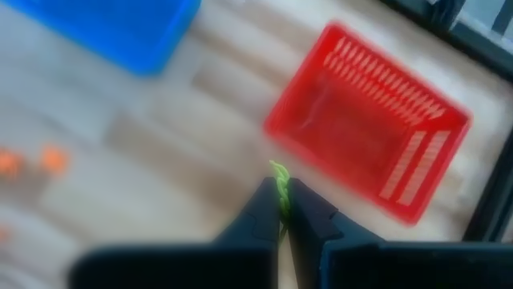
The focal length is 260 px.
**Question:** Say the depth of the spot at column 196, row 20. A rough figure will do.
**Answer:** 26 centimeters

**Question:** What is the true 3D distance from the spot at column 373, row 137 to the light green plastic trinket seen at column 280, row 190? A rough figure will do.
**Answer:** 21 centimeters

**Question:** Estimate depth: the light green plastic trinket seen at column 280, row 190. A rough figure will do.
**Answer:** 9 centimeters

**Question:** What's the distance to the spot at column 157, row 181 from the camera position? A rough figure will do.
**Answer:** 25 centimeters

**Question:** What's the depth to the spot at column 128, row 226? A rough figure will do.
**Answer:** 25 centimeters

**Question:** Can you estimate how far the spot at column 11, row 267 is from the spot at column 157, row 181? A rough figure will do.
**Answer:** 15 centimeters

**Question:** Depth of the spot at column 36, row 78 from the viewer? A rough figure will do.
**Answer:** 24 centimeters

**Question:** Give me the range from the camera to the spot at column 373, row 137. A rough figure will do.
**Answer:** 27 centimeters

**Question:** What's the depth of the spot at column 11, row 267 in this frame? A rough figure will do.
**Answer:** 23 centimeters

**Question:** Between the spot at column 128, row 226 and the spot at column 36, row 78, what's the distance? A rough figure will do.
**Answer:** 16 centimeters

